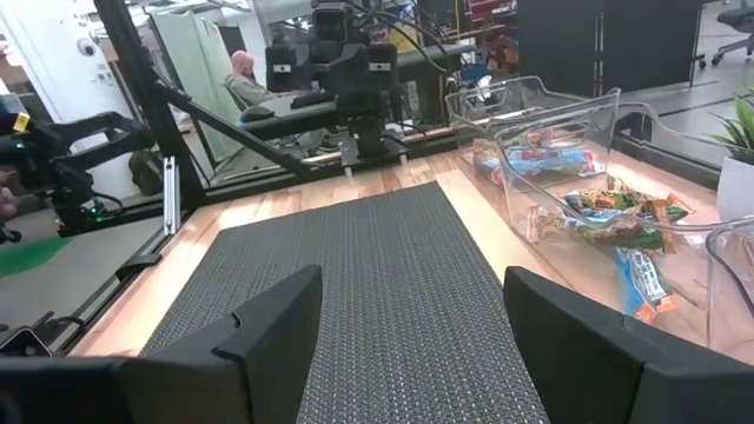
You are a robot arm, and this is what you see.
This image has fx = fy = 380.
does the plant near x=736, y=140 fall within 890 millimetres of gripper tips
yes
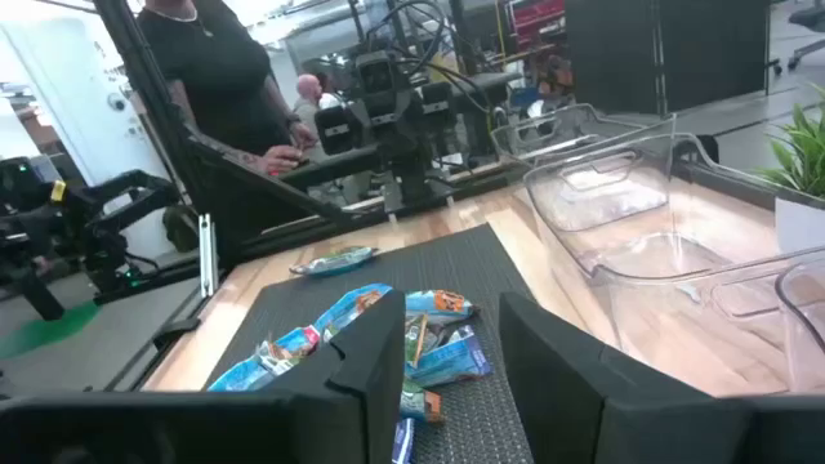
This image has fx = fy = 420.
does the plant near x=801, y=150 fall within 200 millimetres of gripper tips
no
